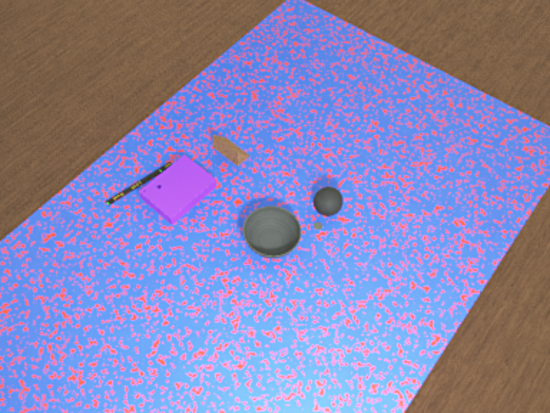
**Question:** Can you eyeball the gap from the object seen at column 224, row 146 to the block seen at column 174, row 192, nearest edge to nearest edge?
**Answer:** 8 cm

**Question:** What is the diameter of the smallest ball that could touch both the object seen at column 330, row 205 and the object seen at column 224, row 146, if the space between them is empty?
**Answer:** 20 cm

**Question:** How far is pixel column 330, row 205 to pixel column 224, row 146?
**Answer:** 30 cm

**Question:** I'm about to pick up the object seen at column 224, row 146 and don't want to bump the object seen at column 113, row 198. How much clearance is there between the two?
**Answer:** 11 cm

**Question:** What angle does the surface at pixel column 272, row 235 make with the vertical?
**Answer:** 89 degrees

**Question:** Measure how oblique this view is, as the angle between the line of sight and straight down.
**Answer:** 33 degrees

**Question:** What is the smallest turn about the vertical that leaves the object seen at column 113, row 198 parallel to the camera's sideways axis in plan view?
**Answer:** 42 degrees

